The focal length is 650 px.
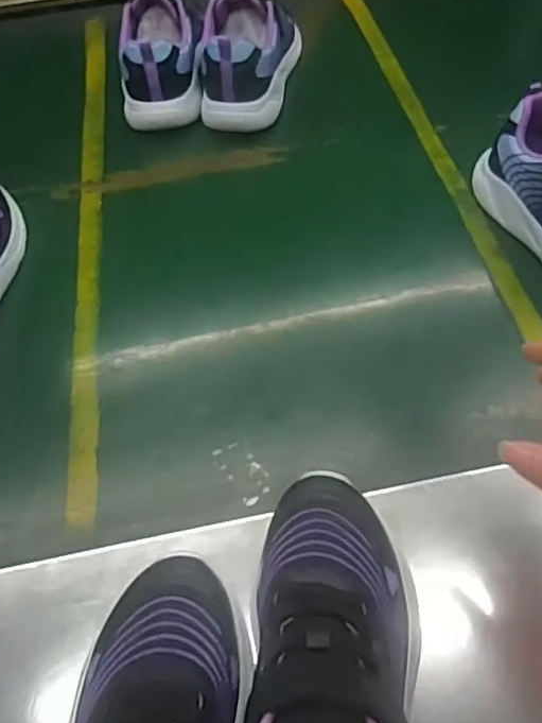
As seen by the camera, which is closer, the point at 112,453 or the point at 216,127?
the point at 112,453

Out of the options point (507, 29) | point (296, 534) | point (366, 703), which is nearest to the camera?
point (366, 703)

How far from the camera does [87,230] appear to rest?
0.61m

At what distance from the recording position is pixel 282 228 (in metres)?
0.73

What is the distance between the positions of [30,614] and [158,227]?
0.39 m

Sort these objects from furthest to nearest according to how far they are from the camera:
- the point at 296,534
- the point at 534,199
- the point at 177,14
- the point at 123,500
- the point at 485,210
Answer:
the point at 177,14 > the point at 485,210 > the point at 534,199 > the point at 123,500 > the point at 296,534

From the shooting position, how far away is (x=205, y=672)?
1.082ft

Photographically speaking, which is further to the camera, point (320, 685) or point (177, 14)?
point (177, 14)

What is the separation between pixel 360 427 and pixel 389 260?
1.081 feet

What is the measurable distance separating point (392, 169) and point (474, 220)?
0.554ft

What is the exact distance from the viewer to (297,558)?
34.7 cm

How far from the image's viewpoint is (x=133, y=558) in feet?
1.36

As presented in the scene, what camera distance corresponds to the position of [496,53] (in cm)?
99.4

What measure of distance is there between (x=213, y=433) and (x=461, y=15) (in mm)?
851

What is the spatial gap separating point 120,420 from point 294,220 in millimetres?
346

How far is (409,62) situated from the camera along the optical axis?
3.382 feet

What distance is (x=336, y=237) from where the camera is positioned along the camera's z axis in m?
0.75

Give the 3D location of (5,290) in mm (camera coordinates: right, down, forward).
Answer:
(-233, -64, 573)

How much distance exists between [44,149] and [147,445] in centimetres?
57.1

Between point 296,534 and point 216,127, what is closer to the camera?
point 296,534

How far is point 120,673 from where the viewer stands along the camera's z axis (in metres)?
0.34

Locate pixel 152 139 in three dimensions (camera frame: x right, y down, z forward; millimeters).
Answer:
(-131, -243, 691)

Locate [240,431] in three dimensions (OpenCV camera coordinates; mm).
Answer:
(-22, 49, 480)
